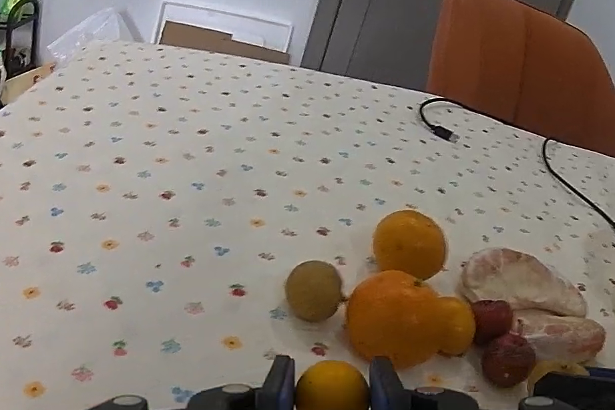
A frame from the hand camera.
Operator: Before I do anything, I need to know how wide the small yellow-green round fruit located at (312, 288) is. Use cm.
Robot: approximately 2.4 centimeters
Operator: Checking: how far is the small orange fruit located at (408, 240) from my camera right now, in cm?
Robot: approximately 24.7 centimeters
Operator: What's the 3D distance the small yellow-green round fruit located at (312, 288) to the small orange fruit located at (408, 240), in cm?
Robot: approximately 6.2 centimeters
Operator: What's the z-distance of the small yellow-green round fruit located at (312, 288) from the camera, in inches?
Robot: approximately 8.3 inches
